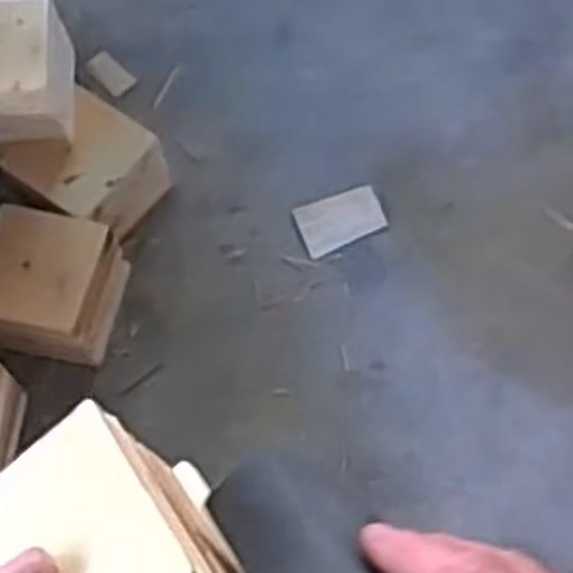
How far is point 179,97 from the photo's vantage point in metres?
1.007

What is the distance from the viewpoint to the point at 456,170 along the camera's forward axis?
95.8 centimetres

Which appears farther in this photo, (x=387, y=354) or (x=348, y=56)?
(x=348, y=56)

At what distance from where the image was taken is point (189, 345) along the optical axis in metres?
0.900

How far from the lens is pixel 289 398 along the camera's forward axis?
87.6 centimetres

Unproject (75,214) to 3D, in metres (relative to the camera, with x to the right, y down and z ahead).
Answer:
(-0.167, -0.057, 0.881)

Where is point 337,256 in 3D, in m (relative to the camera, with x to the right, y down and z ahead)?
(0.043, -0.025, 0.926)

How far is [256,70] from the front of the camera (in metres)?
1.008

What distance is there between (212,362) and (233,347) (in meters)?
0.022

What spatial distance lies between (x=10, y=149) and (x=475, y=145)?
0.397 metres

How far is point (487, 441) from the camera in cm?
85.1

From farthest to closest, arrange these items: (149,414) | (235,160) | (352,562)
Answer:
(235,160)
(149,414)
(352,562)

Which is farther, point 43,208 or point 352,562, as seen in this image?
point 43,208

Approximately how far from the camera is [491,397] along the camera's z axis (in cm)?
86.9

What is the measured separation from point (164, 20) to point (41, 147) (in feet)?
0.695

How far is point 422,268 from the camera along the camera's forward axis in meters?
0.927

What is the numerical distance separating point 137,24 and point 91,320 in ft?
1.111

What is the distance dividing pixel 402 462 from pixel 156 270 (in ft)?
0.875

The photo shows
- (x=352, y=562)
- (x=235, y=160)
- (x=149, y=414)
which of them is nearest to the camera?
(x=352, y=562)

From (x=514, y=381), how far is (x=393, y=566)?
1.724 ft

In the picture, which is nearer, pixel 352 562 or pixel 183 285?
pixel 352 562

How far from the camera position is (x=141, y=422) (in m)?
0.871

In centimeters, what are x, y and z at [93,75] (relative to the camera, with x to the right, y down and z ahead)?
(-17.6, -19.3, 101.7)
